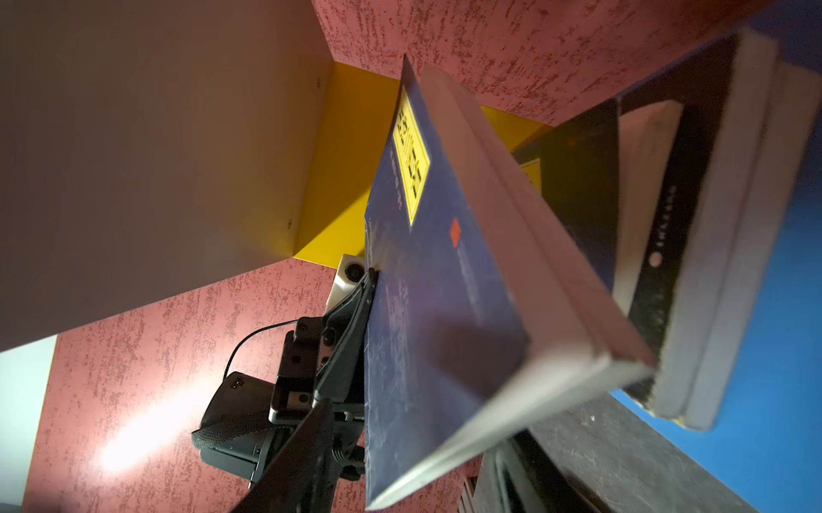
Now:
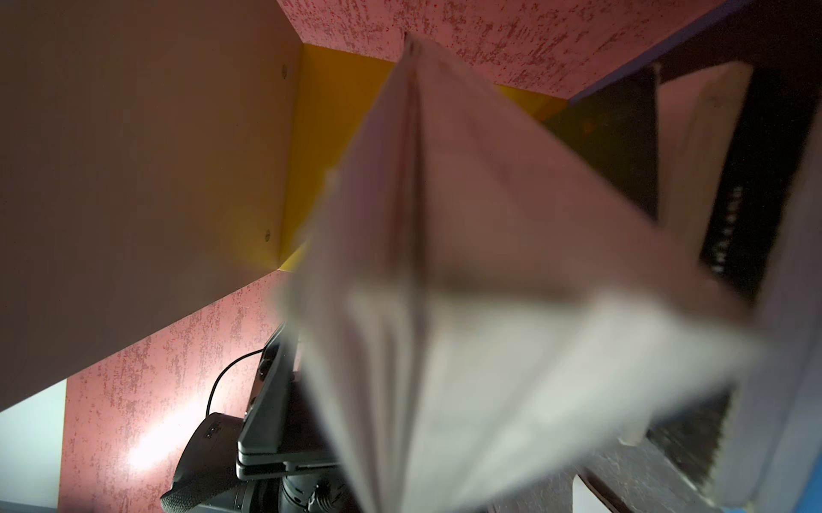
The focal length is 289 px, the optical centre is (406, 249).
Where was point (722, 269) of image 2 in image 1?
[663, 244]
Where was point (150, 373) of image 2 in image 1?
[138, 365]
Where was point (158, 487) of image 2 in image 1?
[132, 486]
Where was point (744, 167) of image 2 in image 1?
[677, 172]
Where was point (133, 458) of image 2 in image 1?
[110, 453]
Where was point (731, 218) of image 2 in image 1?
[668, 208]
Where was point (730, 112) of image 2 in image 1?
[668, 134]
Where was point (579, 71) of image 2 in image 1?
[568, 107]
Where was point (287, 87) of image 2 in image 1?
[318, 96]
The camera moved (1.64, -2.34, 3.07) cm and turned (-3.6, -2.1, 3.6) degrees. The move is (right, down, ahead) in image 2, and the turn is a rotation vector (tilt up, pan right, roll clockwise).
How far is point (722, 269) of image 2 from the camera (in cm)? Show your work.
Match in image 1: (663, 244)
Lens distortion: small
Without the rotation = (663, 244) rotated by (3.6, 2.1, -3.6) degrees = (683, 208)
Shift in y = 208 - 269 = -61 px
Pixels from centre = 208 - 249 = -41 px
Depth = (focal length * move down - pixels from centre * move ahead) / shift = (289 * (-2.34) - (-41) * 3.07) / (-61) = (-676.26 - (-125.87)) / (-61) = -550.39 / (-61) = 9.0 cm
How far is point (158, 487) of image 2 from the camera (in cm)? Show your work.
Match in image 1: (132, 486)
Lens distortion: small, but non-square pixels can throw off triangulation
Depth: about 64.6 cm
